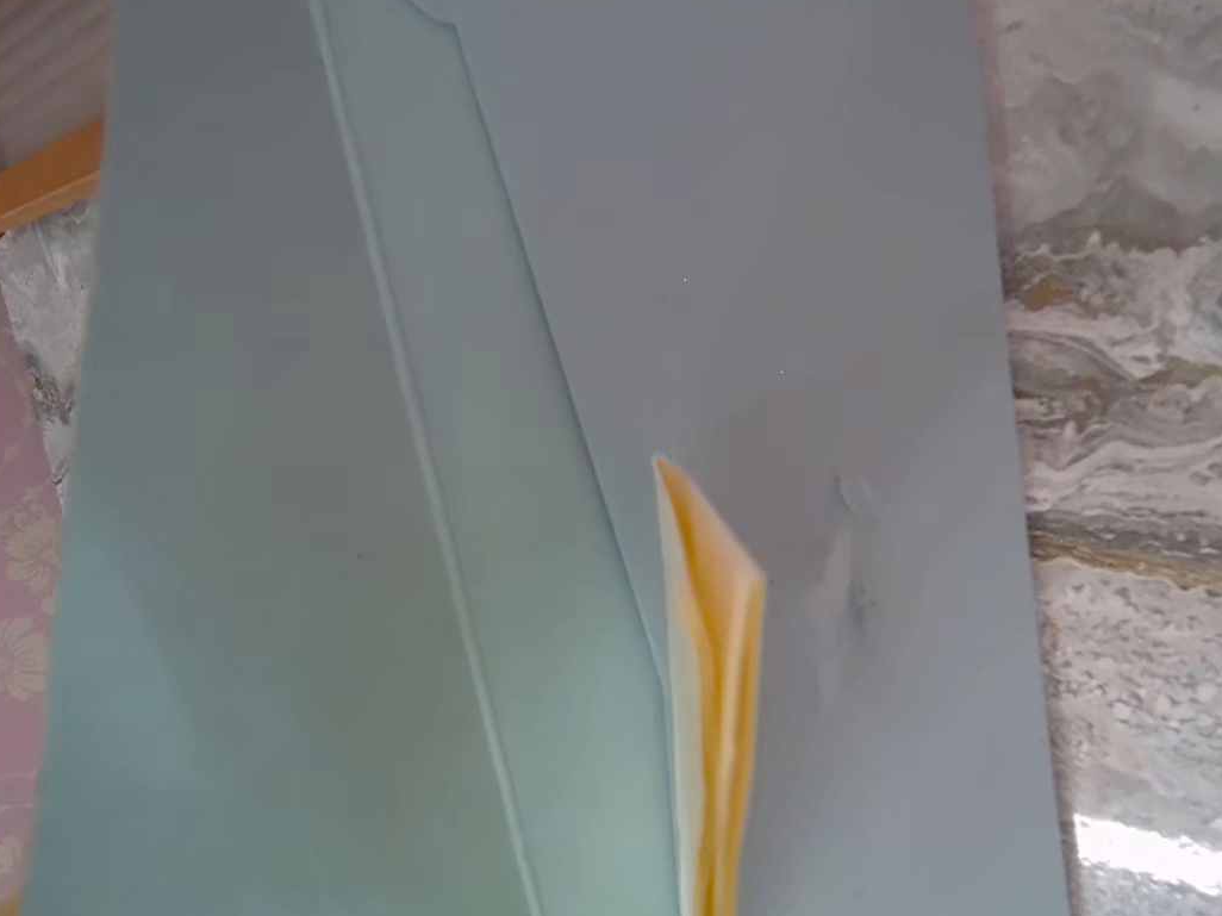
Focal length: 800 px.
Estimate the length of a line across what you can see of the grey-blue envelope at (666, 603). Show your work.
True size ≈ 16.1 cm
Opposite edges: (64, 562), (1037, 629)
Size in the image = sqrt((1037 - 64)^2 + (629 - 562)^2) = 975 px
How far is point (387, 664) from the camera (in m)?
0.106
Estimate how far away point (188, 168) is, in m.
0.091
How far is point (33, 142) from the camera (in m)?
0.347
